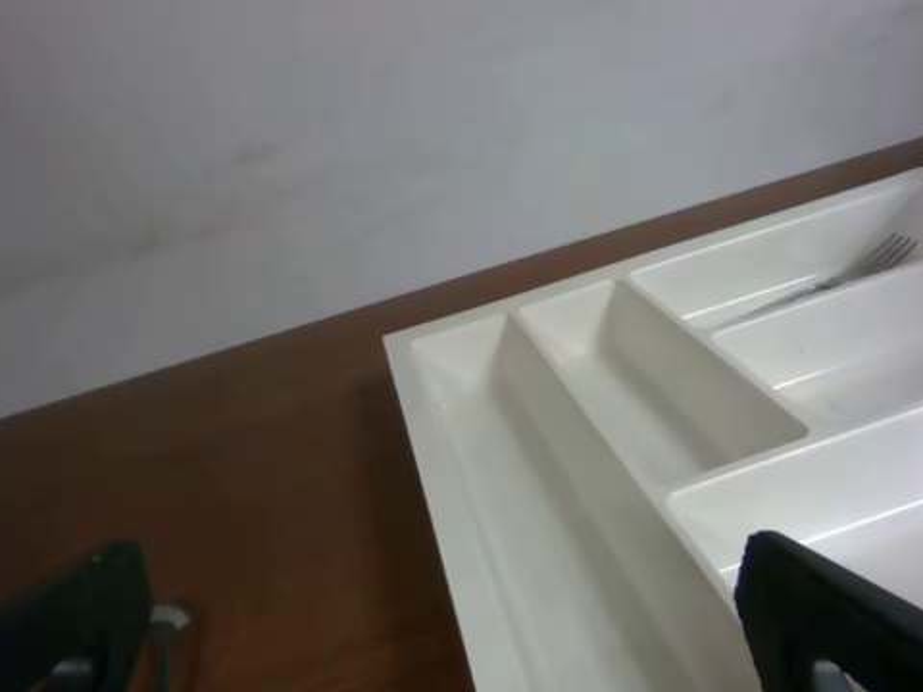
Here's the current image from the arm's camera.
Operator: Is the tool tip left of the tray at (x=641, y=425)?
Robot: yes
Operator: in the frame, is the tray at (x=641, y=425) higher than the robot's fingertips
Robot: yes
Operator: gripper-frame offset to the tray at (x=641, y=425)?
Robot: 11.6 centimetres right / 13.5 centimetres down / 24.6 centimetres forward
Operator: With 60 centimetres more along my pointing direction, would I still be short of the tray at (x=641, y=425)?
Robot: no
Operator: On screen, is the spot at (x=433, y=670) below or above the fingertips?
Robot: below
